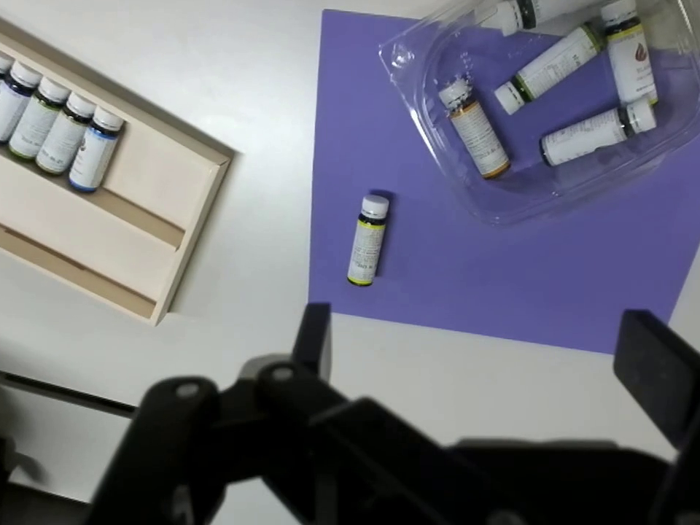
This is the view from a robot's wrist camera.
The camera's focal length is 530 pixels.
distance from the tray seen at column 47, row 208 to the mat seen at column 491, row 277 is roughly 0.413 m
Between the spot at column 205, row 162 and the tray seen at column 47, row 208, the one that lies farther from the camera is the tray seen at column 47, row 208.
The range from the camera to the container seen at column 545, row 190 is 0.433 m.
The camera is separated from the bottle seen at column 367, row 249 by 0.453 m.
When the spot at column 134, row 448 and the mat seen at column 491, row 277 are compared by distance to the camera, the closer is the spot at column 134, row 448.
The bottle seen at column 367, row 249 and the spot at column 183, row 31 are 0.225 m apart.
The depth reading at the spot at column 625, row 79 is 0.370 m.
